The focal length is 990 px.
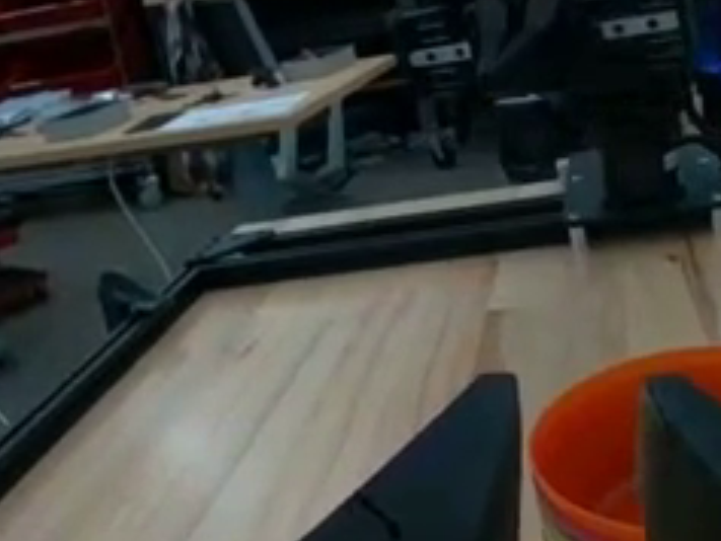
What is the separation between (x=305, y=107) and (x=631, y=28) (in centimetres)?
155.0

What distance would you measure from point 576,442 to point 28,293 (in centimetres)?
369.3

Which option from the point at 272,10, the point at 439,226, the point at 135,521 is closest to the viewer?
the point at 135,521

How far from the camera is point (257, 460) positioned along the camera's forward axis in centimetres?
53.8

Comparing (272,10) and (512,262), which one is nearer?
(512,262)

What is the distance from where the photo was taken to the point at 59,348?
3.358 m

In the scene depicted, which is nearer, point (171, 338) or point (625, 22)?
point (625, 22)

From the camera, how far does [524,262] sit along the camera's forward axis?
0.728 m

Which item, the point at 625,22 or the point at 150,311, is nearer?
the point at 625,22

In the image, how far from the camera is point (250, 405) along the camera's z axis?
0.607 metres

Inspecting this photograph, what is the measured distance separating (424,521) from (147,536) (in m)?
0.450

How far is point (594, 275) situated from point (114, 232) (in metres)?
3.995

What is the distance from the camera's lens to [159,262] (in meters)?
3.803

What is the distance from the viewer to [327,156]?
143.08 inches

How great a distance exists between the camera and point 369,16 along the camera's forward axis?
387.2cm

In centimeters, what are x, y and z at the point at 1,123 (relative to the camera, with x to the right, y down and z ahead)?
(-91.8, -38.5, 270.7)

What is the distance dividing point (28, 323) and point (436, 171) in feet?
5.045

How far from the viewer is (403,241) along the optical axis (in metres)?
0.796

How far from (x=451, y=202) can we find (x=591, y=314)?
11.15 inches

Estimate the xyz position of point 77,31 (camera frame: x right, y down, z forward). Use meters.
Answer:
(-1.218, -1.048, 4.515)

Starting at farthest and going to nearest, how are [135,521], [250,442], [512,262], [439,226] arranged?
[439,226] > [512,262] > [250,442] > [135,521]

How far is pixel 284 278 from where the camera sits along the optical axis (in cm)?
81.9

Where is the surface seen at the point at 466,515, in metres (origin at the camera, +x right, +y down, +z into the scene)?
(0.008, 0.018, 0.072)
